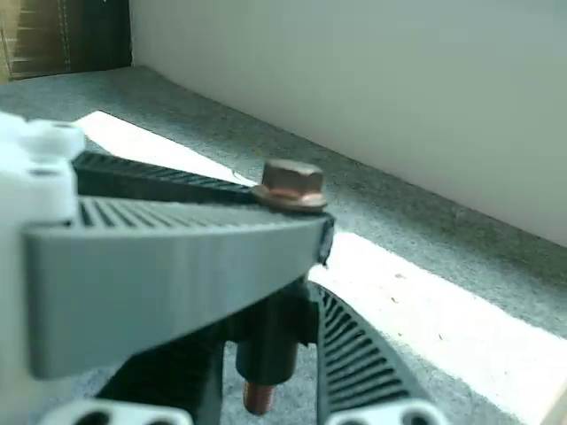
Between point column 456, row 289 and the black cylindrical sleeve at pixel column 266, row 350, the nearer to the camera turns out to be the black cylindrical sleeve at pixel column 266, row 350.
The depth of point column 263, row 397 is twelve centimetres.
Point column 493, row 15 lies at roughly thirty-eight centimetres from the camera.
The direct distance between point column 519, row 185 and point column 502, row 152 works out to four centimetres.
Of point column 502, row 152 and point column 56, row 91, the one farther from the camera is point column 56, row 91.
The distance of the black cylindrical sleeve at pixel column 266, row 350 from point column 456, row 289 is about twenty-seven centimetres.
